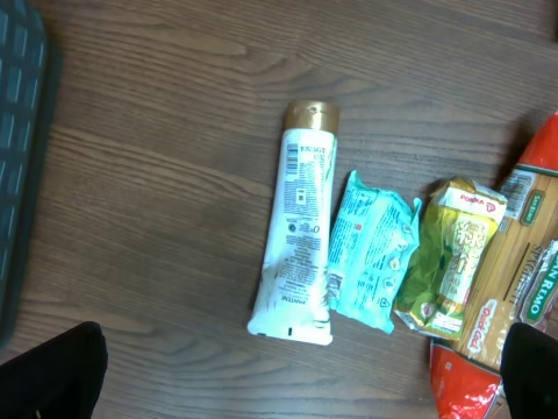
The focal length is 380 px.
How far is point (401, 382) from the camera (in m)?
0.37
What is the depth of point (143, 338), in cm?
36.6
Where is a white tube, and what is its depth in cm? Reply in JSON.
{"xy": [290, 313], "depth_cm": 33.1}
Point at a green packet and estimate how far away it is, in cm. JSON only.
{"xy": [374, 238], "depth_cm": 34.1}
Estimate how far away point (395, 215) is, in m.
0.34
